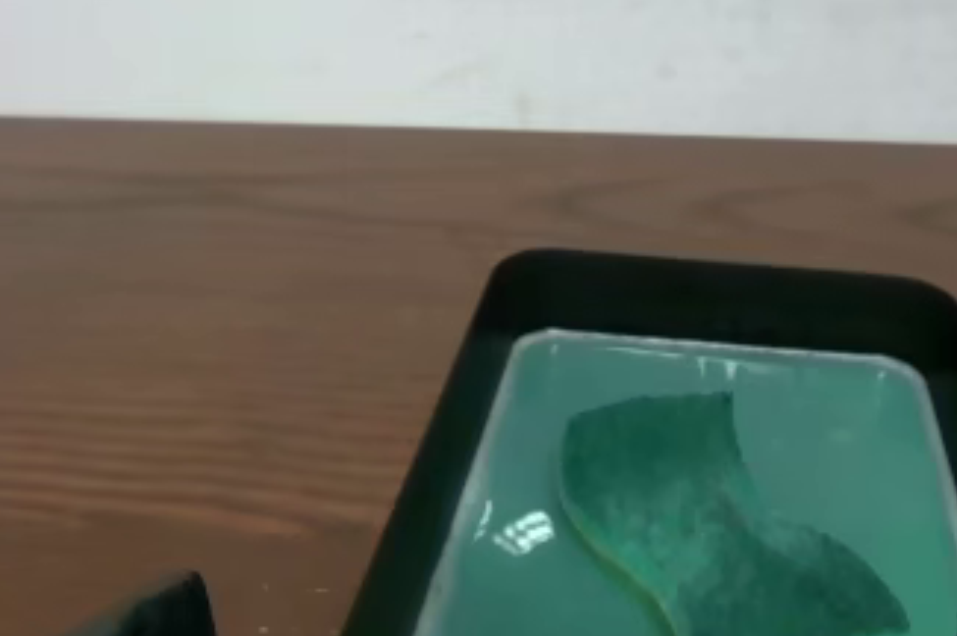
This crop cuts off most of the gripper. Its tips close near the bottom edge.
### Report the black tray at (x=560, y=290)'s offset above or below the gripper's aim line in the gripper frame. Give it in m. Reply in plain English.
In the gripper's frame, the vertical correction needed to align with the black tray at (x=560, y=290) is 0.107 metres down.

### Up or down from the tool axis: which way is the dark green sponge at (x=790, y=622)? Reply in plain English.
In the end effector's frame, pointing straight at the dark green sponge at (x=790, y=622) requires the gripper to move down.

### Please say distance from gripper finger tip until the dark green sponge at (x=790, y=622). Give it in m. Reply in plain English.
The separation between the fingertips and the dark green sponge at (x=790, y=622) measures 0.176 metres.

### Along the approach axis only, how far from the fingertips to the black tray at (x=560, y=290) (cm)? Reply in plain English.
Moving straight along its axis, the tool tip reaches the level of the black tray at (x=560, y=290) after 29.3 centimetres.

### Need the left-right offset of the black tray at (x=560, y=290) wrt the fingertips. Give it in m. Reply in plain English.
The side offset from the fingertips to the black tray at (x=560, y=290) works out to 0.013 metres left.

